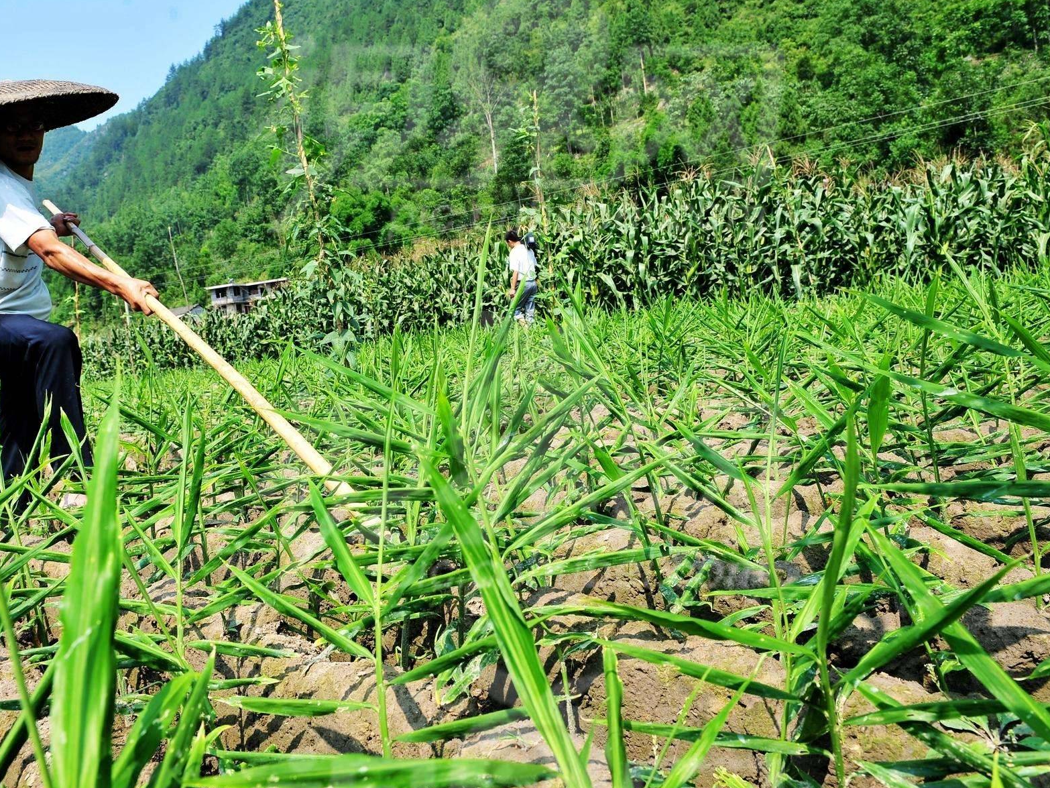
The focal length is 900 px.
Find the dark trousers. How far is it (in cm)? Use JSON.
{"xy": [31, 384], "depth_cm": 267.3}
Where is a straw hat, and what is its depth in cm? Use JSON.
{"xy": [1, 96], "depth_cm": 261.9}
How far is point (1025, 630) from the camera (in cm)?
100.2
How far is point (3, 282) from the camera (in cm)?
264.6
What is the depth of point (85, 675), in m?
0.694
